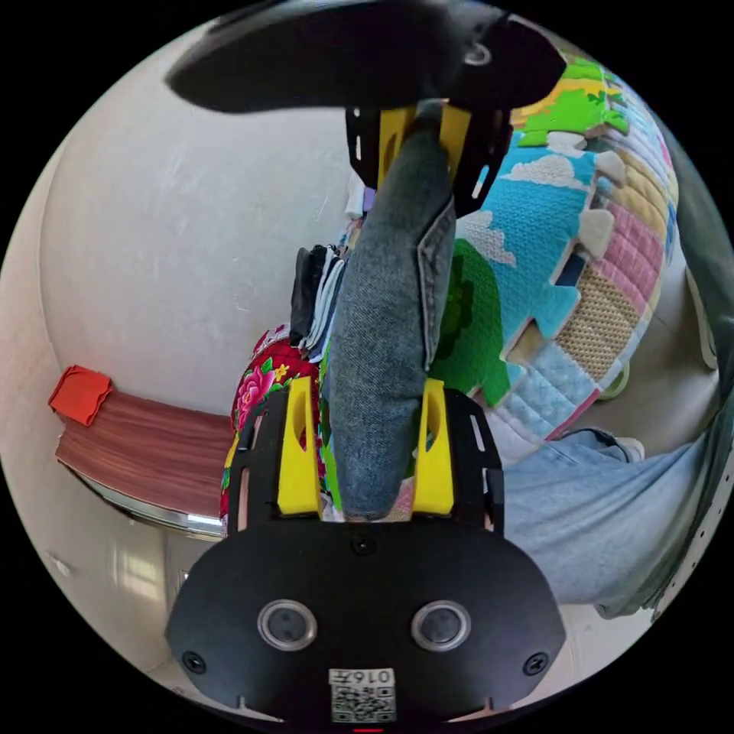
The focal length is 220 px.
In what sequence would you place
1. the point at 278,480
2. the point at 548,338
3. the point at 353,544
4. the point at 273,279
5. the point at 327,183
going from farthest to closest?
1. the point at 273,279
2. the point at 327,183
3. the point at 548,338
4. the point at 278,480
5. the point at 353,544

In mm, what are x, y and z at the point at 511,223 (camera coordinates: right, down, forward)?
(150, -161, 165)

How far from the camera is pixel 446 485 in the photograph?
0.217 feet

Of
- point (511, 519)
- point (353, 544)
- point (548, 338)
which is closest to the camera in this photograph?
point (353, 544)

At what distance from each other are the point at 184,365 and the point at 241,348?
0.473m

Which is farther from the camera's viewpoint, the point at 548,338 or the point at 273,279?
the point at 273,279

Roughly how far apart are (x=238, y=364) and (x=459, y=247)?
1437 millimetres

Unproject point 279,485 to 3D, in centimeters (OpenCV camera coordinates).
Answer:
(-3.1, 3.8, 6.5)

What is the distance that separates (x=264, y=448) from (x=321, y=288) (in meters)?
0.700

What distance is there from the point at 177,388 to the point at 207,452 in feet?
1.742

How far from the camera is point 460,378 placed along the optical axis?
0.229 m

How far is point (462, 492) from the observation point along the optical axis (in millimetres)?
64

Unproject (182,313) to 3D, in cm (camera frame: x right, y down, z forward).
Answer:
(-110.5, -36.3, 95.2)

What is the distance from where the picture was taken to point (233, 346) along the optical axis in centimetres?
119.0

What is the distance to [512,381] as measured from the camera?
0.177 m

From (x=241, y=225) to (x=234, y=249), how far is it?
13.0cm

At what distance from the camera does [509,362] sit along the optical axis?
0.608ft

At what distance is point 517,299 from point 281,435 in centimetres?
22.0

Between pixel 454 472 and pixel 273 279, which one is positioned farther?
pixel 273 279

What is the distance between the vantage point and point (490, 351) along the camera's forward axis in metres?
0.198

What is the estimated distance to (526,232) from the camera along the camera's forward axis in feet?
0.498

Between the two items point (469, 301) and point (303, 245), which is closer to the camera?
point (469, 301)

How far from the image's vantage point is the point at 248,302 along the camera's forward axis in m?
1.052
